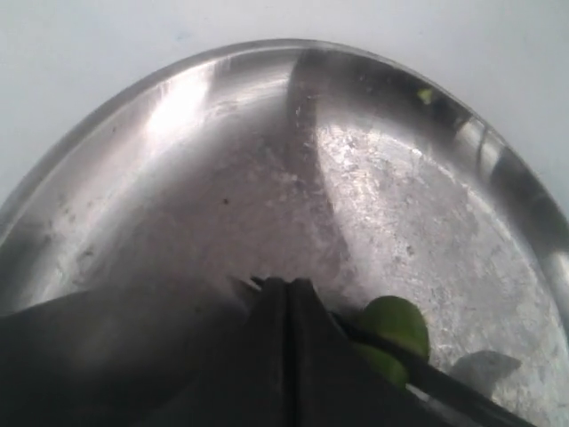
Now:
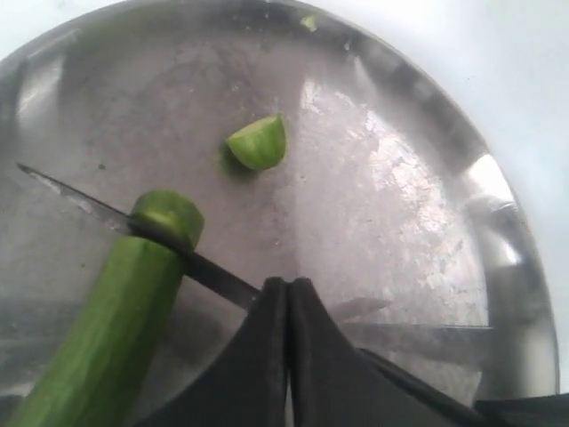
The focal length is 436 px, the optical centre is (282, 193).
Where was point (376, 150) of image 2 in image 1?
[476, 234]
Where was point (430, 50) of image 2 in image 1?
[514, 144]
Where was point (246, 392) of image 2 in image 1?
on the gripper
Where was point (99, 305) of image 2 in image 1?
hidden
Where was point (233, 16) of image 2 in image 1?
[357, 76]
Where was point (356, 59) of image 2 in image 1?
[462, 138]
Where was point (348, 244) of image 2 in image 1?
[455, 332]
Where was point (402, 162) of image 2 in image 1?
[500, 251]
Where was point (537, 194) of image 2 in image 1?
out of view
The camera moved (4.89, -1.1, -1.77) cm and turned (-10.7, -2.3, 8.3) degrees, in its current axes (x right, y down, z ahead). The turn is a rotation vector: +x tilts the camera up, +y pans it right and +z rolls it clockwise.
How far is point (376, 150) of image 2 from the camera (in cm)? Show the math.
Same point in image 1: (476, 234)
Lens distortion: small
Without the rotation = (476, 234) rotated by (10.7, 2.3, -8.3) degrees = (497, 122)
Shift in x = 497 - 376 = 121 px
Pixels from centre = 497 - 282 = 215 px
Depth = (focal length * move right - pixels from centre * move ahead) / shift = (436 * 4.89 - 215 * (-1.77)) / 121 = (2132.04 - (-380.55)) / 121 = 2512.59 / 121 = 20.8 cm
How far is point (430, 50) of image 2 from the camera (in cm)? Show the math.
Same point in image 1: (514, 144)
Lens distortion: small
Without the rotation = (514, 144) rotated by (10.7, 2.3, -8.3) degrees = (532, 19)
Shift in x = 532 - 430 = 102 px
Pixels from centre = 532 - 282 = 250 px
Depth = (focal length * move right - pixels from centre * move ahead) / shift = (436 * 4.89 - 250 * (-1.77)) / 102 = (2132.04 - (-442.5)) / 102 = 2574.54 / 102 = 25.2 cm
